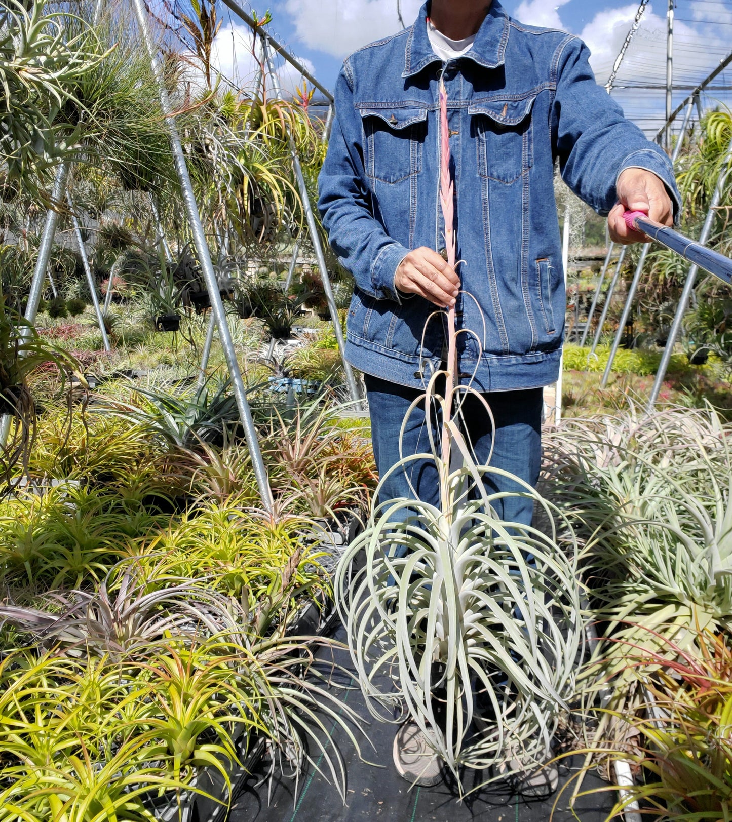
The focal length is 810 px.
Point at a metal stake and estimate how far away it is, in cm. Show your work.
Pixel: (316, 240)
Endpoints: (263, 39), (358, 407)
Size in pixels = sqrt((358 - 263)**2 + (407 - 39)**2) = 380 px
Actual size ~ 182.2 cm
Depth = focal length * actual size / size in pixels = 810 * 182.2 / 380 = 388.4 cm
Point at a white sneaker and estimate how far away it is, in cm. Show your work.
Pixel: (416, 757)
Endpoints: (401, 726), (430, 786)
Size in pixels = sqrt((430 - 401)**2 + (786 - 726)**2) = 67 px
Actual size ~ 13.6 cm
Depth = focal length * actual size / size in pixels = 810 * 13.6 / 67 = 164.4 cm
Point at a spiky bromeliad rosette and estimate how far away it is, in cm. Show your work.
Pixel: (464, 593)
Endpoints: (444, 90), (478, 766)
Size in pixels = sqrt((478 - 444)**2 + (766 - 90)**2) = 677 px
Actual size ~ 123.7 cm
Depth = focal length * actual size / size in pixels = 810 * 123.7 / 677 = 148.0 cm
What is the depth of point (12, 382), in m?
1.648
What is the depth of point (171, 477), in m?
2.807
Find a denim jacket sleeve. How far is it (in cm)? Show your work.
Pixel: (354, 204)
Endpoints: (346, 61), (376, 298)
Size in pixels = sqrt((376 - 346)**2 + (298 - 61)**2) = 239 px
Actual size ~ 46.9 cm
Depth = focal length * actual size / size in pixels = 810 * 46.9 / 239 = 158.9 cm
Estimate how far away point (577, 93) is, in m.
1.479
